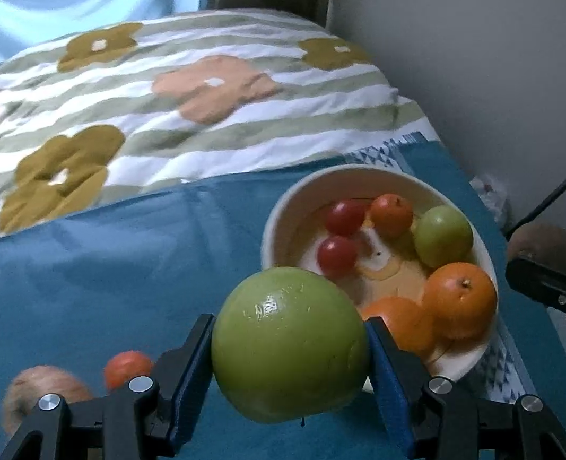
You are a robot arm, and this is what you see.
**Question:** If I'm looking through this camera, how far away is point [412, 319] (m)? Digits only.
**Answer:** 0.189

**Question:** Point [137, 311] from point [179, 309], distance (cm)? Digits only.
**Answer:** 3.3

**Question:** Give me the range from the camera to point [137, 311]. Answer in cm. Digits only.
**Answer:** 22.0

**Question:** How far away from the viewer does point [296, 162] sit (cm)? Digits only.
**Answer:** 58.9

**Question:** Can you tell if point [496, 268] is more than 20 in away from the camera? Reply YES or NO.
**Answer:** NO

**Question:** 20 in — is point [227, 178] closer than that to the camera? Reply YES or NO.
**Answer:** YES

